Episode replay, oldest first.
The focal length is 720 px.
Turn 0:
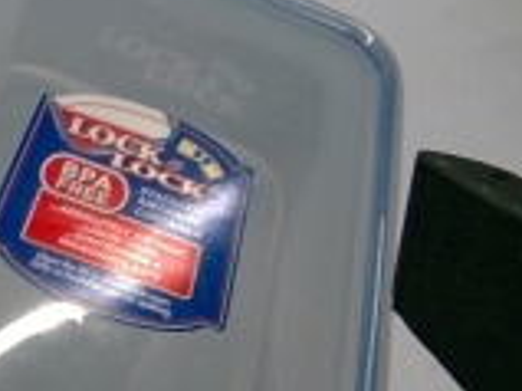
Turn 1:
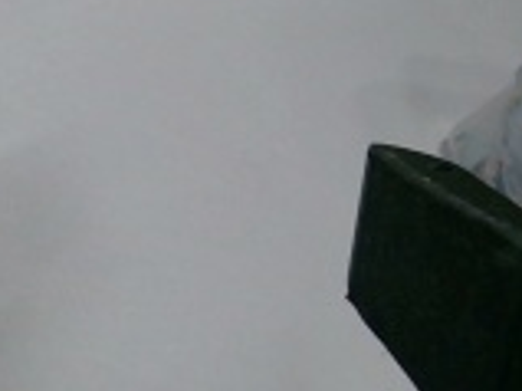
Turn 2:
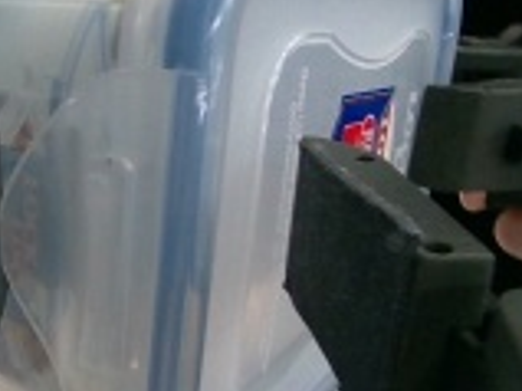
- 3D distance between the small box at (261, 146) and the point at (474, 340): 5.0 centimetres.
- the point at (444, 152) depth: 17.3 centimetres.
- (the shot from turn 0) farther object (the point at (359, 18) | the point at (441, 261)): The point at (359, 18).
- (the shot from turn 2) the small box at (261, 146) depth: 12.2 centimetres.
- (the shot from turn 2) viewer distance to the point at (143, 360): 11.1 centimetres.
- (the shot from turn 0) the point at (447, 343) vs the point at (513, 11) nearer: The point at (447, 343).
